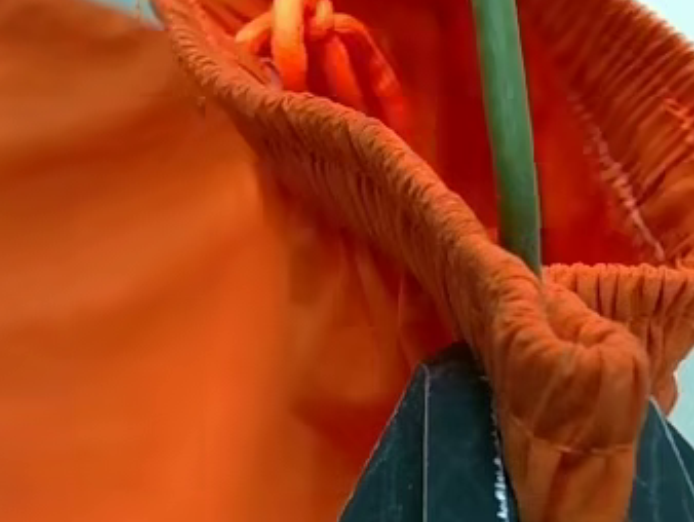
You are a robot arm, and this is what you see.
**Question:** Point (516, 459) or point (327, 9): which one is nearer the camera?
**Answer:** Point (516, 459)

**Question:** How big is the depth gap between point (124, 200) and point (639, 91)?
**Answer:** 14.1 centimetres

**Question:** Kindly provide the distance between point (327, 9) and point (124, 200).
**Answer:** 13.8 centimetres

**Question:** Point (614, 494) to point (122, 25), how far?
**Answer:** 25.7 centimetres

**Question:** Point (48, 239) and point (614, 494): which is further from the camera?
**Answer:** Point (48, 239)

